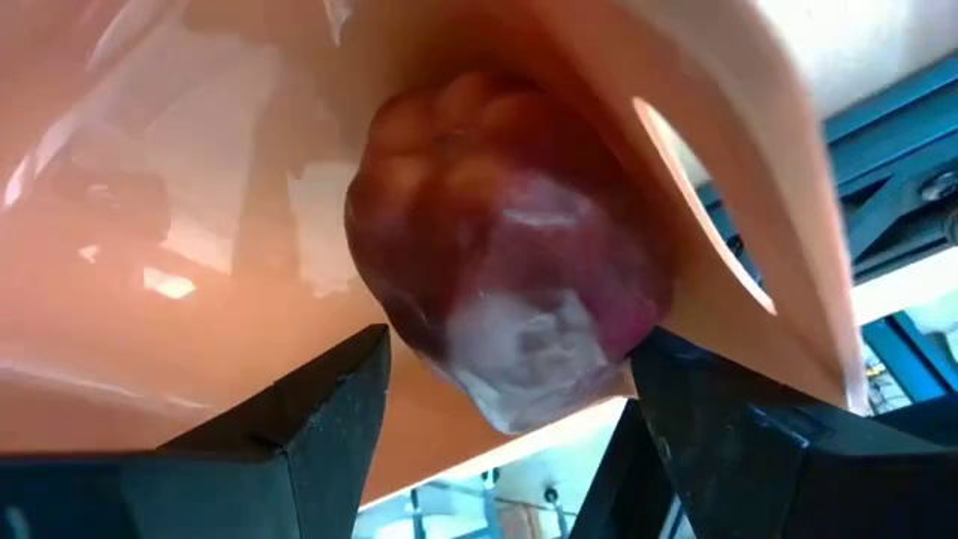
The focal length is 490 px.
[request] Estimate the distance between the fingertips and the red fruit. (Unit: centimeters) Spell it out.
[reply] three centimetres
